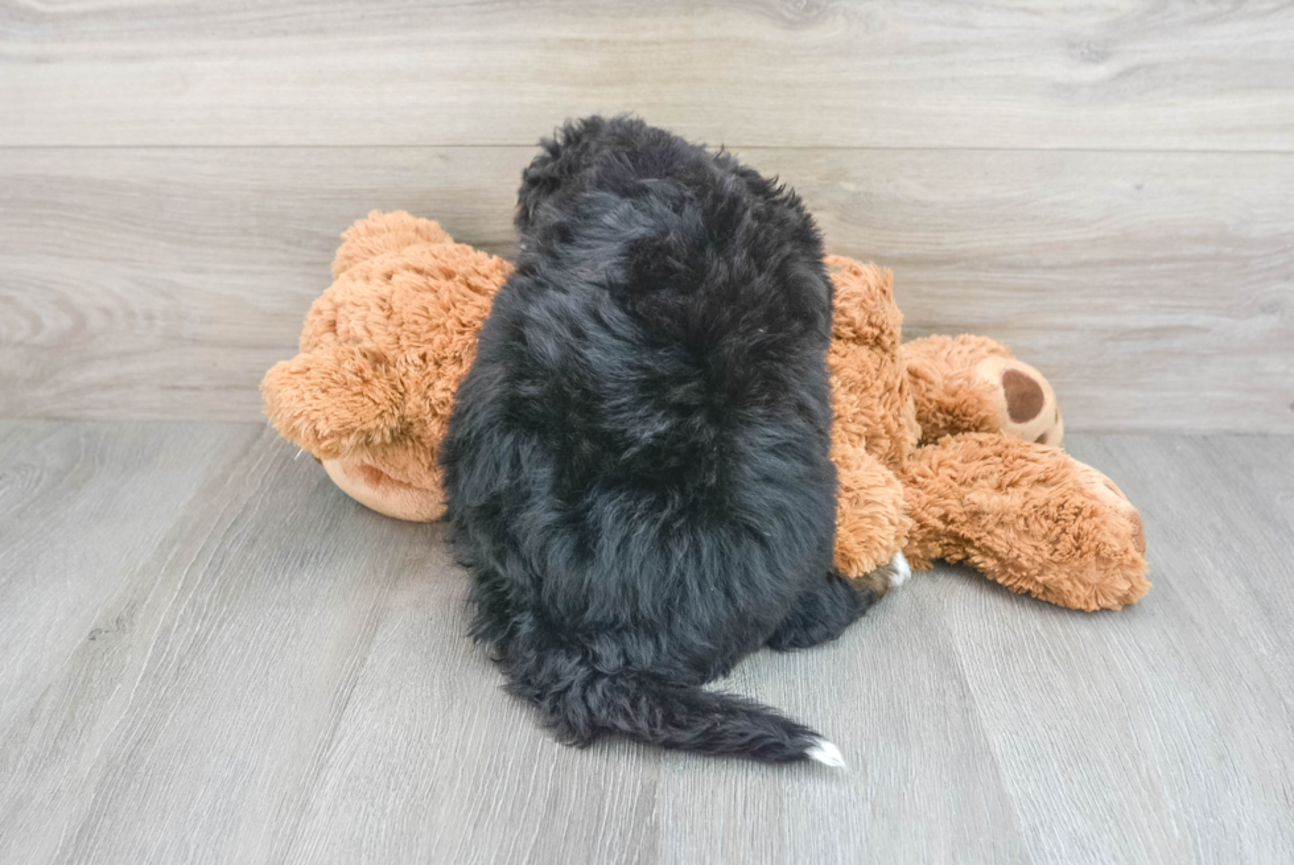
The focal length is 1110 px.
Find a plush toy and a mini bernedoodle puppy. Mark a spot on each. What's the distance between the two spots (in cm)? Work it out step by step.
Plush toy: pixel (889, 423), depth ≈ 55.9 cm
Mini bernedoodle puppy: pixel (652, 445), depth ≈ 45.5 cm
Gap in the image plane ≈ 12.0 cm
Depth gap = 55.9 − 45.5 = 10.4 cm
Total distance = √(gap in the image plane² + depth gap²) = √(12.0² + 10.4²) = 15.9 cm
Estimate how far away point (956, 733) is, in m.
0.48
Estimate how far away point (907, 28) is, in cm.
58.6
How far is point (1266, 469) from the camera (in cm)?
66.5
